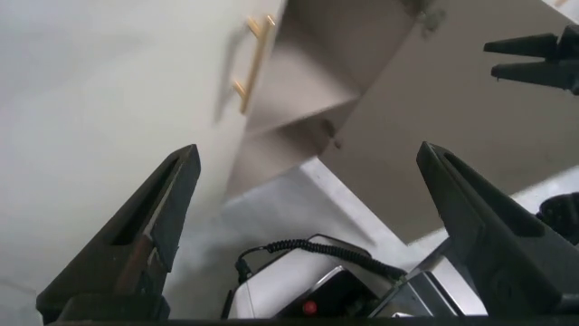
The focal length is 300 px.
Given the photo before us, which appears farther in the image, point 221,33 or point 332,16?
point 332,16

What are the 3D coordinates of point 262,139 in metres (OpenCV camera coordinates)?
(-0.076, -0.079, 0.864)

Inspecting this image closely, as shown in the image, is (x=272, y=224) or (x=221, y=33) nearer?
(x=221, y=33)

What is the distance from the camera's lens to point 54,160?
27.5 cm

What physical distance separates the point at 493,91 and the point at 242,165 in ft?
1.916

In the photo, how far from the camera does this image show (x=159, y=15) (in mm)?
221

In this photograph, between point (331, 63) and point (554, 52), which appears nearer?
point (554, 52)

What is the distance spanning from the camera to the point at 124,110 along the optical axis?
10.92 inches

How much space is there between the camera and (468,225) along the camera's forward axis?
0.094 metres

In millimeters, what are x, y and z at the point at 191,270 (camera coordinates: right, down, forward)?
(-251, 269, 755)

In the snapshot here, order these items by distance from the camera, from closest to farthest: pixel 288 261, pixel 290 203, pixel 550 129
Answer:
pixel 550 129 → pixel 288 261 → pixel 290 203

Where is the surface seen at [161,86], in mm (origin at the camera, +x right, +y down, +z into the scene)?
(-123, -77, 284)

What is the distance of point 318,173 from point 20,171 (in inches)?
33.38

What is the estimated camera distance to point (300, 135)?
0.924m

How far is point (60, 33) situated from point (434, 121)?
2.112ft

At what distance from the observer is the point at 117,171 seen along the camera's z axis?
351mm

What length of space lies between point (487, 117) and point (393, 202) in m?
0.334

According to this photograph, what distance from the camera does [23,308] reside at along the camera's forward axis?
509 millimetres

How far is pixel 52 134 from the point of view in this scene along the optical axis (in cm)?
25.0

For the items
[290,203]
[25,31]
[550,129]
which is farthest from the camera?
[290,203]

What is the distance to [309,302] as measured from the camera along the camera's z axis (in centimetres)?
64.4

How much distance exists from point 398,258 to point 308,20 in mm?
829
